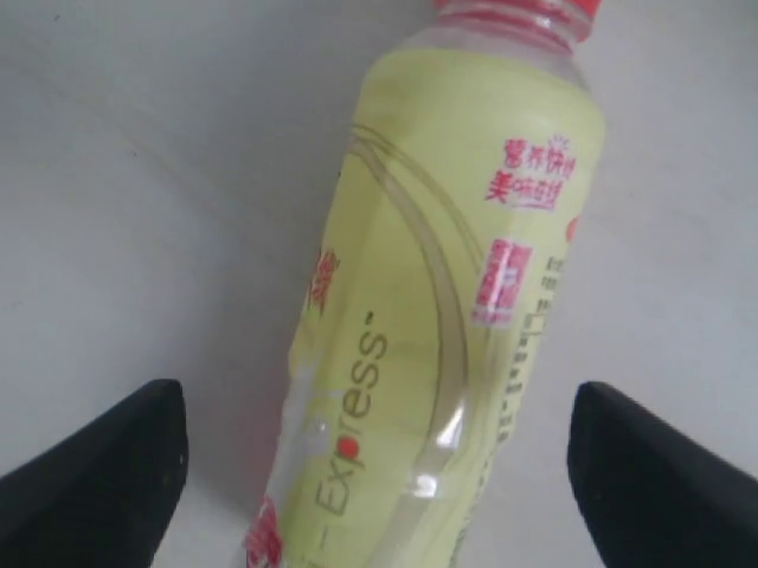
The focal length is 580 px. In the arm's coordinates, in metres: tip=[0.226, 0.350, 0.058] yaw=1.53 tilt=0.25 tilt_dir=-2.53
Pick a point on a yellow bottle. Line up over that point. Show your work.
Yellow bottle: pixel (439, 308)
Going straight down, the gripper lands at: (392, 396)
Error right in the image ≈ 0.010 m
Error up in the image ≈ 0.020 m
Image right, in the arm's axes = (cos(yaw), sin(yaw)) = (cos(1.53), sin(1.53)) = (0.041, 0.999)
Image up, in the arm's axes = (-sin(yaw), cos(yaw)) = (-0.999, 0.041)
Move = error right × image right + error up × image up = 0.010 × (0.041, 0.999) + 0.020 × (-0.999, 0.041) = (-0.020, 0.011) m
Goal = tip + move = (0.226, 0.350) + (-0.020, 0.011) = (0.206, 0.361) m
Distance to move = √((-0.020)² + 0.011²) = 0.023 m
Lined up already (within 0.02 m)? 0.023 ≥ 0.02, so no
